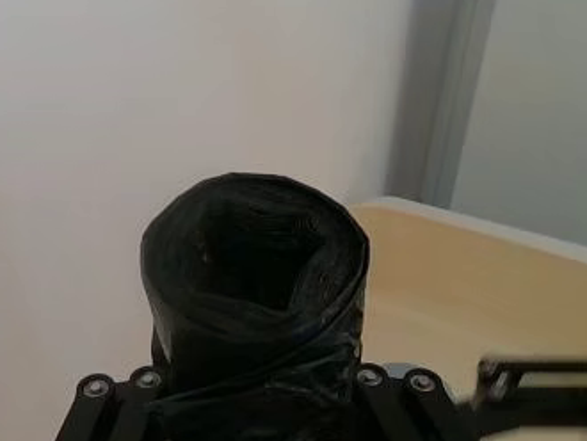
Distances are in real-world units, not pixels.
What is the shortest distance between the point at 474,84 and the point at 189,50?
687 millimetres

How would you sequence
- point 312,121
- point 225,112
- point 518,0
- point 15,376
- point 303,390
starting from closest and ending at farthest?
point 303,390, point 15,376, point 225,112, point 312,121, point 518,0

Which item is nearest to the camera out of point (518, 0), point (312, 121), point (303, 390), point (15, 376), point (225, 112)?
point (303, 390)

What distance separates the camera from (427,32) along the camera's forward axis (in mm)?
788

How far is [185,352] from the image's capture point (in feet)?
0.42

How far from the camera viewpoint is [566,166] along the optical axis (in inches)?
36.45

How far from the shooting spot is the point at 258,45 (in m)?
0.38

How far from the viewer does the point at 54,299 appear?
261mm

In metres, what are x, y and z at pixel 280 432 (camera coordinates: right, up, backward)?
(-0.003, -0.039, -0.128)

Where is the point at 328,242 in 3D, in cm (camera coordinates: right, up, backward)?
(0.7, -0.5, -14.3)

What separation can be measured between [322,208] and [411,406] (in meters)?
0.05

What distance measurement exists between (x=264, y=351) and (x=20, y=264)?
0.14m

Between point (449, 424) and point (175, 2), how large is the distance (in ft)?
0.68

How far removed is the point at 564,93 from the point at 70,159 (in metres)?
0.78

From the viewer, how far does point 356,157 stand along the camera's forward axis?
63.7 centimetres

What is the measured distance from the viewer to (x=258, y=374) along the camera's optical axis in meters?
0.12

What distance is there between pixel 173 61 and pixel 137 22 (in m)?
0.03

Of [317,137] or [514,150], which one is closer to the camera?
[317,137]

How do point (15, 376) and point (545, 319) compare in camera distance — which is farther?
point (545, 319)

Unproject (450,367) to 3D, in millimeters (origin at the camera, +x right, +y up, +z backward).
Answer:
(108, -102, -491)

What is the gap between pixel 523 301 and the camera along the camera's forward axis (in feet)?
1.64

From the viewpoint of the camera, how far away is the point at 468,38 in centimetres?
90.7

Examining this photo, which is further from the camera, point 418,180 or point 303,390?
point 418,180
